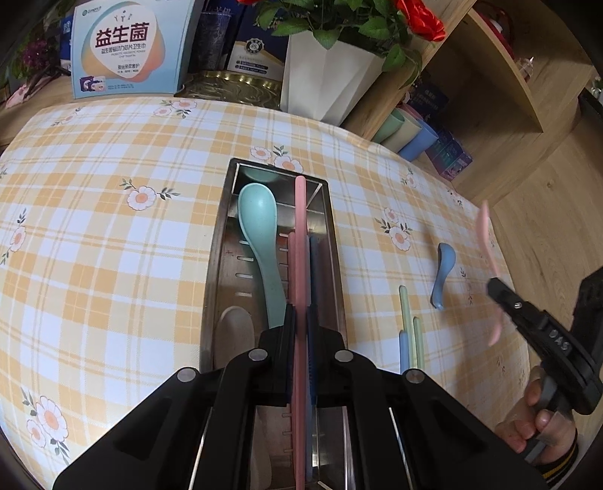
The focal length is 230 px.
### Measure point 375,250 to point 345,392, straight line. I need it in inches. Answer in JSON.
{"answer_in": 8.5}

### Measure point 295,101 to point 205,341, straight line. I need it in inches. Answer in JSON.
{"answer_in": 14.8}

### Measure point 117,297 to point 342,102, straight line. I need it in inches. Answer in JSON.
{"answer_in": 15.5}

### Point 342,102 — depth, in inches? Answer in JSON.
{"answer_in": 12.6}

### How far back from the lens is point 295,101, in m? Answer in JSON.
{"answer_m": 0.334}

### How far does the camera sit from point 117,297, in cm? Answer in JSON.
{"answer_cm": 13.5}

